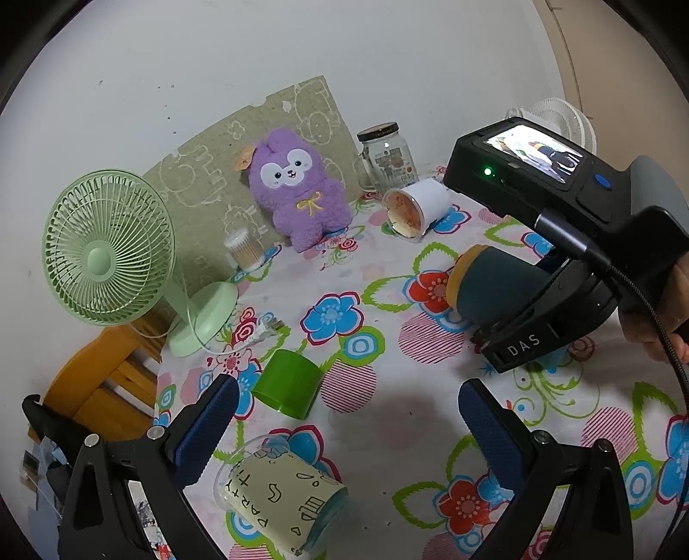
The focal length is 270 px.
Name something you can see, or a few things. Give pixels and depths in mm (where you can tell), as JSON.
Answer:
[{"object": "purple plush", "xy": [302, 190], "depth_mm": 399}, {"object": "teal cup", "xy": [495, 289], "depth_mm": 168}, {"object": "green cup", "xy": [289, 384], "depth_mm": 205}, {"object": "white cup", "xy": [414, 207], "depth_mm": 322}, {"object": "glass jar", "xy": [386, 160]}, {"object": "green fan", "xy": [112, 254]}]

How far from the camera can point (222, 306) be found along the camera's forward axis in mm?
408

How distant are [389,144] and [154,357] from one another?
63.9 centimetres

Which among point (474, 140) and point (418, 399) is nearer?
point (474, 140)

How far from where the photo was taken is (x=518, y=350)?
11.2 cm

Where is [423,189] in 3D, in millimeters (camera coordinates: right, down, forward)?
(102, -147, 318)

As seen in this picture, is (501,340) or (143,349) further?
(143,349)

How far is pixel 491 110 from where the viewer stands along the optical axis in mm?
549

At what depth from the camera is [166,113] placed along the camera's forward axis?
0.991 ft

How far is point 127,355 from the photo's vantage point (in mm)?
441

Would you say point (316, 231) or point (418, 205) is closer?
point (418, 205)

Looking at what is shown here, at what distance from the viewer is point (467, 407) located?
0.326 feet

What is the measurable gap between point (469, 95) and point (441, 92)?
11.0cm

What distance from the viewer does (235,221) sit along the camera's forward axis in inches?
18.53

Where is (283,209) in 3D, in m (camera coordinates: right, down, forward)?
(-0.105, -0.151, 0.412)

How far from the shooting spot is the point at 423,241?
339 mm

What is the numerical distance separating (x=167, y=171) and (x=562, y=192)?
1.783 feet

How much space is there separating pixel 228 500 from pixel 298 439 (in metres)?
0.09
